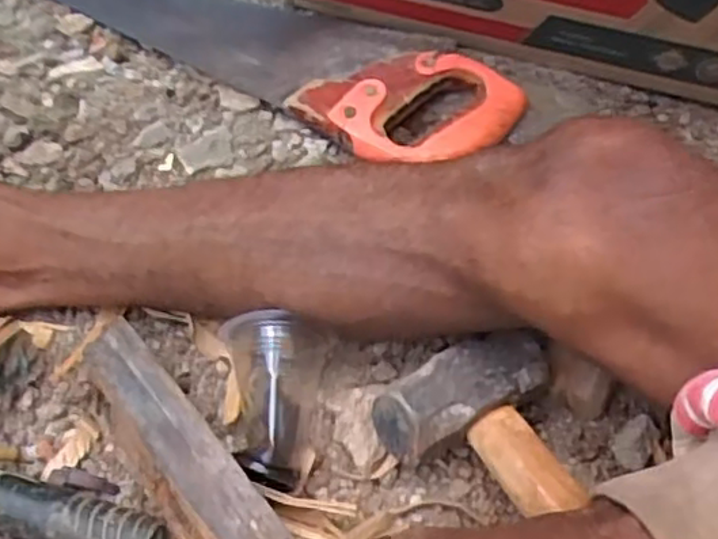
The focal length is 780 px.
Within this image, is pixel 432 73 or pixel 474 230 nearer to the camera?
pixel 474 230

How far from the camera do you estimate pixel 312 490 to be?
457 millimetres

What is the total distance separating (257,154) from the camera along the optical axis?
57.8 cm

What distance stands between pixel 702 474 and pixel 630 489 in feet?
0.086

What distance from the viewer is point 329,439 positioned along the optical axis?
481 millimetres

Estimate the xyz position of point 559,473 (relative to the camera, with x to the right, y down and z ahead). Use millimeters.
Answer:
(110, 112, 424)

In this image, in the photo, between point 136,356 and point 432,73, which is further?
point 432,73

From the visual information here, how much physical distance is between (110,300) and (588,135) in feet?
0.979

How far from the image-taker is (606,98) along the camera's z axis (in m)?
0.638

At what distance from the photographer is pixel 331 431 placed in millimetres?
485

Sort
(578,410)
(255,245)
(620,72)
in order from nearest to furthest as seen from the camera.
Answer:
(255,245) → (578,410) → (620,72)

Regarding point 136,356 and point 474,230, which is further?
point 136,356

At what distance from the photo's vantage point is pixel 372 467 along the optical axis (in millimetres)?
453

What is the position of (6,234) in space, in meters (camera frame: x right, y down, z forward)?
(-0.207, -0.021, 0.468)

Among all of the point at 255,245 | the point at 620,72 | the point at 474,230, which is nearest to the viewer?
the point at 474,230

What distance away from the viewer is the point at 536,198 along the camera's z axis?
1.241 ft

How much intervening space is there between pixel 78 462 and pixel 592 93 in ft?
1.554

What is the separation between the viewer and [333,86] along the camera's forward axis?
577 millimetres

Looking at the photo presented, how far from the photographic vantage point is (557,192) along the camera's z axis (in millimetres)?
372

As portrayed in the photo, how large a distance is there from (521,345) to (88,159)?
13.01 inches

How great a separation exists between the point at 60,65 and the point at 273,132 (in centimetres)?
17.4

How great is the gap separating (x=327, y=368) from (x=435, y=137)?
181mm

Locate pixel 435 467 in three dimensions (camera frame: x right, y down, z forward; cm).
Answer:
(4.6, 11.9, 46.6)
